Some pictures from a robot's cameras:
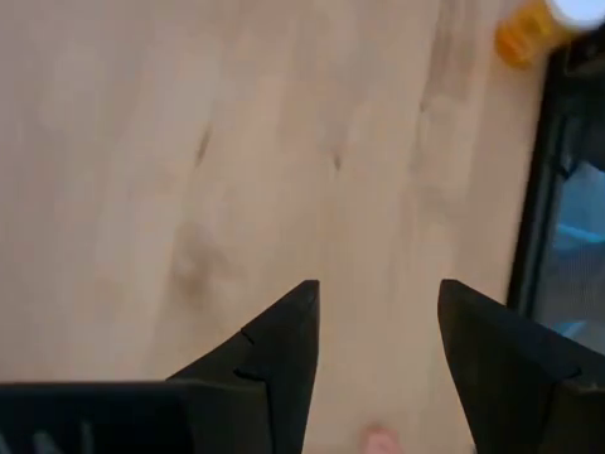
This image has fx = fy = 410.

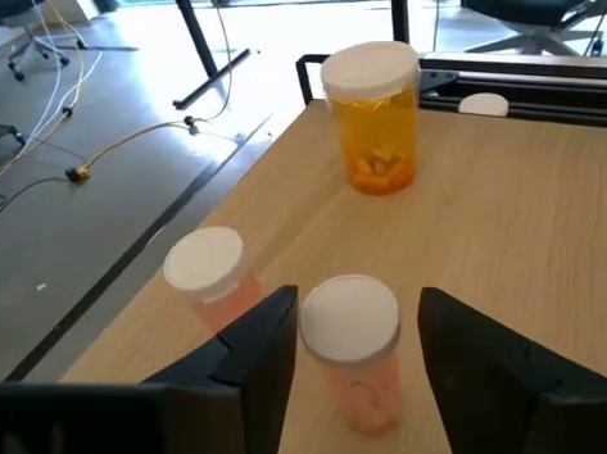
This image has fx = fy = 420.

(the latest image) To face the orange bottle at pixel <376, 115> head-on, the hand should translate 0.01 m to the right and 0.04 m up.
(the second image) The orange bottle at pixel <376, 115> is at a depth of 0.19 m.
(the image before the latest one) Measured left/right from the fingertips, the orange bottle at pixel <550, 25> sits 0.12 m to the right.
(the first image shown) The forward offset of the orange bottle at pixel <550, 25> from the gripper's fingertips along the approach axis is 0.19 m.
